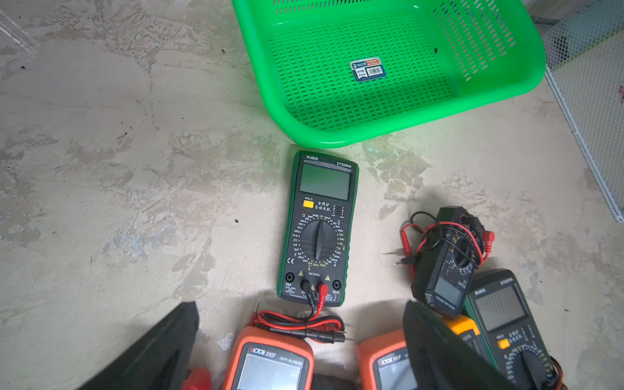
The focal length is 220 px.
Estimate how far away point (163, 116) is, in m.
0.279
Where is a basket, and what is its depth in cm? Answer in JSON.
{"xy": [365, 68], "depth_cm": 34.2}
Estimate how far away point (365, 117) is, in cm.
32.3
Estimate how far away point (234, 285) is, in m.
0.252
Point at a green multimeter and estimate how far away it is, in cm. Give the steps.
Position in the image: (315, 255)
Edges: (287, 224), (350, 233)
Span in pixels = sqrt((350 - 287)^2 + (233 - 224)^2) = 64 px
True span ≈ 7.6 cm
Depth = focal length * true span / span in pixels = 220 * 7.6 / 64 = 26.1 cm
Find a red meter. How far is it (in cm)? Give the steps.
Position in the image: (271, 359)
Edges: (230, 357), (313, 357)
Span in pixels = 313 - 230 = 83 px
True span ≈ 7.9 cm
Depth = focal length * true span / span in pixels = 220 * 7.9 / 83 = 20.9 cm
